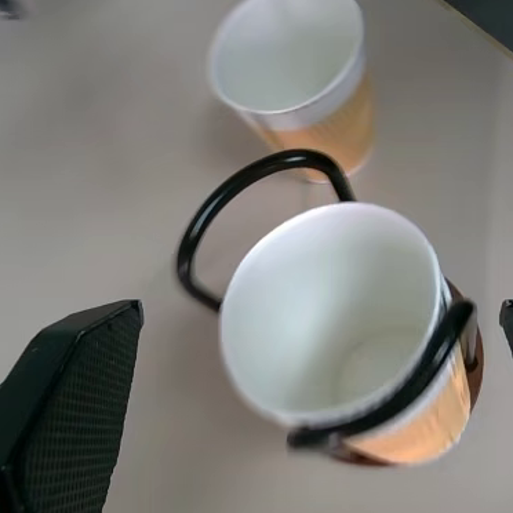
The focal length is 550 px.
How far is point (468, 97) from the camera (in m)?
0.291
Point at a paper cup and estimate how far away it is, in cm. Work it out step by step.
Pixel: (287, 58)
Opposite edges: (214, 89), (366, 71)
Size in pixels = sqrt((366 - 214)^2 + (89 - 71)^2) = 153 px
Actual size: about 6.8 cm
Distance from the camera = focal length * actual size / size in pixels = 550 * 6.8 / 153 = 24.4 cm
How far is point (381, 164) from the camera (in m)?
0.296
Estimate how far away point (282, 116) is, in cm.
23.5
